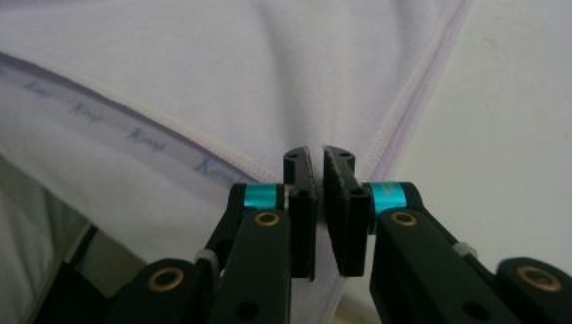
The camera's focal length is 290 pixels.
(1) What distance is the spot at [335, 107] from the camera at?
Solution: Maybe 0.16 meters.
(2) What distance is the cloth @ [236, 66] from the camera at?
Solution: Maybe 0.19 meters.
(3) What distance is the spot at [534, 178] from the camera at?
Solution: Maybe 0.14 meters.
